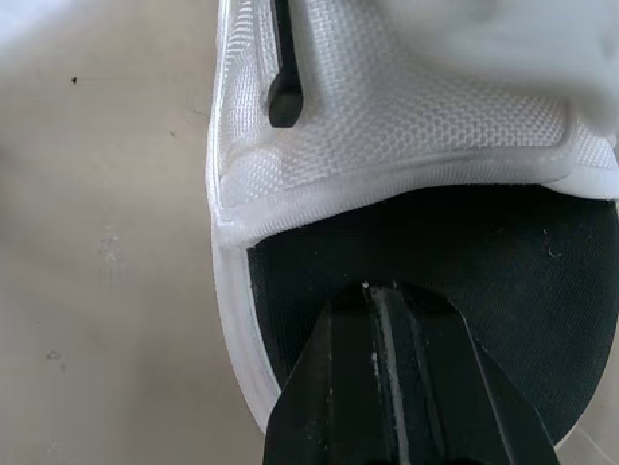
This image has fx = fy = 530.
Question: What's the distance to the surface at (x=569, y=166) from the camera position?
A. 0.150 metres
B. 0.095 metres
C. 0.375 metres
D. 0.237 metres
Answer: B

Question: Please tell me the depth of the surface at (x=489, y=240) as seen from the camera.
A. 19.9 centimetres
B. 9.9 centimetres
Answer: B

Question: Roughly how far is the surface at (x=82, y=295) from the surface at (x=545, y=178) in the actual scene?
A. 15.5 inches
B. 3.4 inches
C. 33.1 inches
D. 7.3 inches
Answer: B

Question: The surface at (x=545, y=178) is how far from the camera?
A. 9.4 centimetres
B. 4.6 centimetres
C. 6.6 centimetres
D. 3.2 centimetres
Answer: A

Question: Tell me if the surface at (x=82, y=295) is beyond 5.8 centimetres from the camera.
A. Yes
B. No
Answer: A

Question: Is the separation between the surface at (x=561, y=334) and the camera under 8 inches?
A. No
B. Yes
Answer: B

